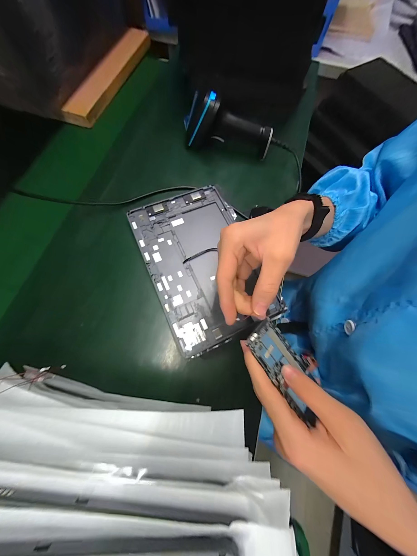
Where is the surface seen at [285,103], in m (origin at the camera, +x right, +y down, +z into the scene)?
(0.171, -0.389, 0.404)

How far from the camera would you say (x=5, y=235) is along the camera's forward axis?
294 millimetres

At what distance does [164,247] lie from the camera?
29.8cm

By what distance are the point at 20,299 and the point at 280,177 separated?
19.69 inches

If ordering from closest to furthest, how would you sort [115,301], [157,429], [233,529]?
[233,529] → [157,429] → [115,301]

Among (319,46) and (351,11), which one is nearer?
(319,46)

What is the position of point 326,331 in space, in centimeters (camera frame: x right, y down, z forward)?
(17.7, 8.1, 27.2)

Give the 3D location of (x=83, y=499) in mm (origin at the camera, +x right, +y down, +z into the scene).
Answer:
(-62, 111, 91)

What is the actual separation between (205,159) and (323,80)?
1.674ft

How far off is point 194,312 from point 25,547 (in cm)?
20.8

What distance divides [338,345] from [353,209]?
190 millimetres

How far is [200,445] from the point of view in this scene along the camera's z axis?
13.4 cm

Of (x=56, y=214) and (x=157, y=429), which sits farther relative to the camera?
(x=56, y=214)

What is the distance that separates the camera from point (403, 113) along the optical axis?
0.445 metres

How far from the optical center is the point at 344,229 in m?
0.263

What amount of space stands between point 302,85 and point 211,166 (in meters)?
0.258

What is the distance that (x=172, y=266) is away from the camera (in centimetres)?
28.9

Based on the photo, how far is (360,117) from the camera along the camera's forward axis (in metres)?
0.475

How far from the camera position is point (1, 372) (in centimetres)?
19.8

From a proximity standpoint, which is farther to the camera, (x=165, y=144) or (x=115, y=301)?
(x=165, y=144)

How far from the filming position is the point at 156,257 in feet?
0.956

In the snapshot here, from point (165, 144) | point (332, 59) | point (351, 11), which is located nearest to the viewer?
point (165, 144)

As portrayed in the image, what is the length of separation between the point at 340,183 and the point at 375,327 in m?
0.195
